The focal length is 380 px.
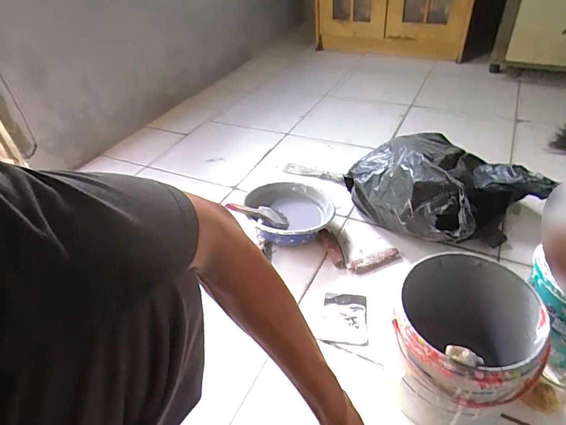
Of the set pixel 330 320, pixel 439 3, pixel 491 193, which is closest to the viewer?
pixel 330 320

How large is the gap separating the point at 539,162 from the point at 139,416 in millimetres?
1106

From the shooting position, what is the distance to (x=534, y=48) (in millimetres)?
1252

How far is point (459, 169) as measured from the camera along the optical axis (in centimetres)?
80.9

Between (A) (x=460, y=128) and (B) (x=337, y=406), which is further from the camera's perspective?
(A) (x=460, y=128)

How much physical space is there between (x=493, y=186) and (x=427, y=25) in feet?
3.294

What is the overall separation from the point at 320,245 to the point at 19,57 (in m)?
0.860

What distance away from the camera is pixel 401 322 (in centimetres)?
46.3

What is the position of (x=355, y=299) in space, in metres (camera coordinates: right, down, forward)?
(0.136, 0.163, 0.712)

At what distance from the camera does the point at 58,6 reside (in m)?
0.856

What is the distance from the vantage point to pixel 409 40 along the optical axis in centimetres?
153.8

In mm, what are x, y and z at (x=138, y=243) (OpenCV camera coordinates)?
(-95, 21, 250)

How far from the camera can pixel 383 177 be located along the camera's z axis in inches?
31.19

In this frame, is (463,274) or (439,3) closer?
(463,274)

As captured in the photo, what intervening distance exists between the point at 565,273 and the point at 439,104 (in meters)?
0.902

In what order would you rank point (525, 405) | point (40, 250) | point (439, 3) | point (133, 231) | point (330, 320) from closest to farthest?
1. point (40, 250)
2. point (133, 231)
3. point (525, 405)
4. point (330, 320)
5. point (439, 3)

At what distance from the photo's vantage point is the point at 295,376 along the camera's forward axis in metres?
0.369

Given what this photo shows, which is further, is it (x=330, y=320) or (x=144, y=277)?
(x=330, y=320)

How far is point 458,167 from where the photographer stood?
0.814 metres

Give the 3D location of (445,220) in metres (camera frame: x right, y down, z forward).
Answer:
(0.298, 0.015, 0.695)

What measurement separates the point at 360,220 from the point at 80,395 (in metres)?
0.700

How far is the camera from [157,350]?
28.0cm

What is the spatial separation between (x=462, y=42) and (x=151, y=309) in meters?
1.639
